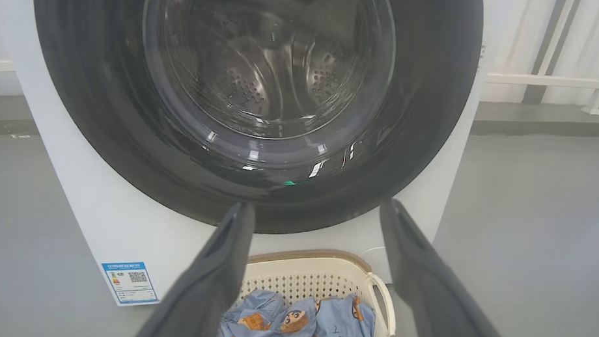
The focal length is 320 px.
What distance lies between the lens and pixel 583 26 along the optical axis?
1.148 meters

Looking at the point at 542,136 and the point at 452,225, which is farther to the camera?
the point at 542,136

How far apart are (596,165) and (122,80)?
4.739ft

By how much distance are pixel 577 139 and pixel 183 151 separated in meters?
1.555

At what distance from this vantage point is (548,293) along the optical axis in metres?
0.616

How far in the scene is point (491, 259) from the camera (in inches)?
27.37

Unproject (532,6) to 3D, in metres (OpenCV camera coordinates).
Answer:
(0.907, -0.630, 1.133)

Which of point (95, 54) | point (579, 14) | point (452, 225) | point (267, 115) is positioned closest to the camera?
point (95, 54)

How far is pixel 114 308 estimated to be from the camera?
0.592 metres

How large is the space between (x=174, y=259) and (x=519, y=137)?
1365 mm

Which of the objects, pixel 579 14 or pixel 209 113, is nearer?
pixel 209 113

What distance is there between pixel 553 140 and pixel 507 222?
2.314 feet

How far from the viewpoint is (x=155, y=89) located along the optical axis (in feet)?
1.260

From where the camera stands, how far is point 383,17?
357 millimetres

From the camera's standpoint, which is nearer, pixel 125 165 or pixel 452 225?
pixel 125 165

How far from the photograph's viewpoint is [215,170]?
42.9cm

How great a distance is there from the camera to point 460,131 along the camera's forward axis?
1.493 ft

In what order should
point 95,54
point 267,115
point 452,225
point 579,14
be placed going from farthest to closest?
point 579,14, point 452,225, point 267,115, point 95,54

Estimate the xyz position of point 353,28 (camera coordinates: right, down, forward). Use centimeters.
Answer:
(6.6, -17.3, 38.5)

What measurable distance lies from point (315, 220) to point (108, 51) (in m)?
0.323

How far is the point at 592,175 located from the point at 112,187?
1.353 metres

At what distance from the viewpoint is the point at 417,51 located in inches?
13.97

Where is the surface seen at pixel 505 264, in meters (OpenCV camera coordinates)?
(0.457, 0.215, 0.685)
